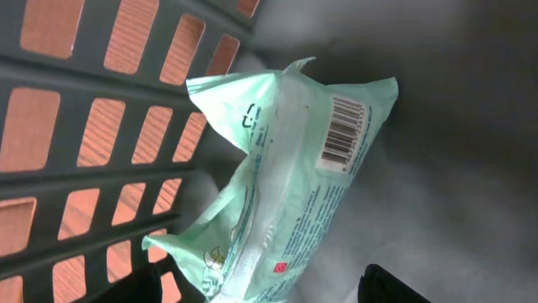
In the tool frame, what's the up-or-down component of the offset to the teal packet from the tool axis?
(A) up: 0.038 metres (B) down: 0.038 metres
(A) up: 0.038 metres

Does the teal packet lie on the left-hand or right-hand side of the gripper?
(A) left (B) right
(B) right

How far back from the lens is the teal packet?
(A) 0.167 metres (B) 0.251 metres (C) 0.111 metres (D) 0.378 metres
(C) 0.111 metres

